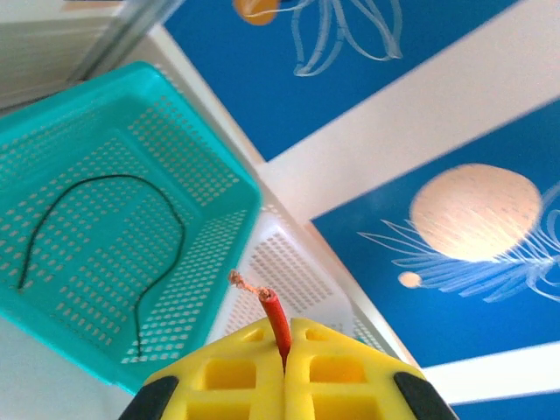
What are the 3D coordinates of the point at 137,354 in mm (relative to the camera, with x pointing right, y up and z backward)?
(-146, -149, -350)

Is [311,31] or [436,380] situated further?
[436,380]

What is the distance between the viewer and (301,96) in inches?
19.37

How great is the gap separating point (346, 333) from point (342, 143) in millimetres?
320

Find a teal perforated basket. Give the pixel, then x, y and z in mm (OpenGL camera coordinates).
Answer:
[97, 254], at (-213, -52, -399)

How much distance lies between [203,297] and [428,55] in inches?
15.78

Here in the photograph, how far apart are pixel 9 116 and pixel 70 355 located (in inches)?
7.91

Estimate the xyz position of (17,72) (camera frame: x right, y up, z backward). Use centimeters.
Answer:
(-31.6, 16.5, -41.0)

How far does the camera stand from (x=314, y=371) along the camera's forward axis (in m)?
0.07

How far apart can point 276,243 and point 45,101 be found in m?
0.37

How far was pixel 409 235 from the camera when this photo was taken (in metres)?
0.56

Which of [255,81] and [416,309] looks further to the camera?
[416,309]

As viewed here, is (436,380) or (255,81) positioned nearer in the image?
(255,81)

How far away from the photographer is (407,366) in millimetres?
67

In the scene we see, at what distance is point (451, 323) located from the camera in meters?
0.63

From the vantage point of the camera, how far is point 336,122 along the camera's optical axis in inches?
19.63

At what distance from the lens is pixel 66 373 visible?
0.33 meters

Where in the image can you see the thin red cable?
(277,318)

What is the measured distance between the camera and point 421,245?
0.57m
